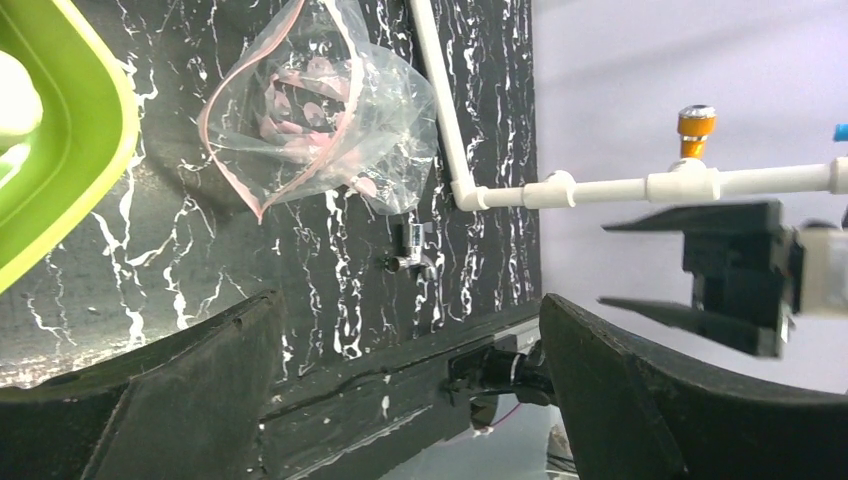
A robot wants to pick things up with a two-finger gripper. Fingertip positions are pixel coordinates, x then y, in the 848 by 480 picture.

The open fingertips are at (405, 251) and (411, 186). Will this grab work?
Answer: No

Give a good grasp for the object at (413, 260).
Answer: [[402, 281], [411, 212]]

